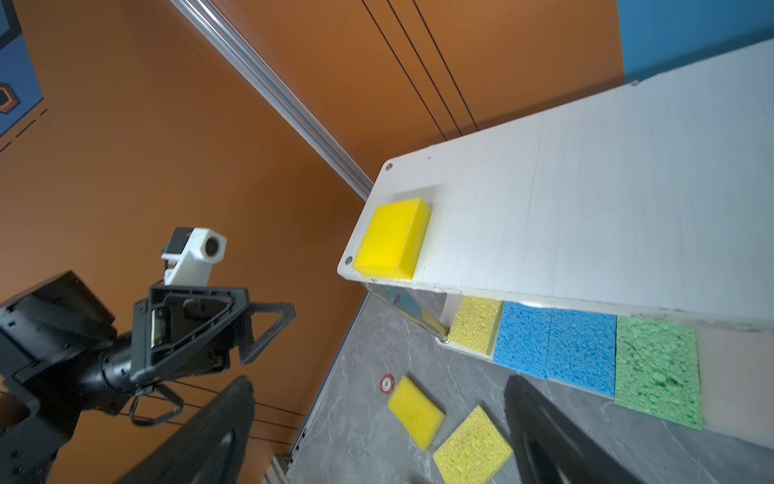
Which of the image's two halves, left or right, should you print if you want the green sponge near (657, 357) out of the print?
A. right B. left
B. left
Asked to hand over the right-hand one of the two as seen in the picture, which would you give, the green sponge near (657, 357) or the blue sponge near (525, 323)?
A. the green sponge B. the blue sponge
A. the green sponge
If you push the blue sponge near (525, 323) sideways from its left side, as seen from the camera, does it move toward the gripper or away from the gripper?
A. toward the gripper B. away from the gripper
B. away from the gripper
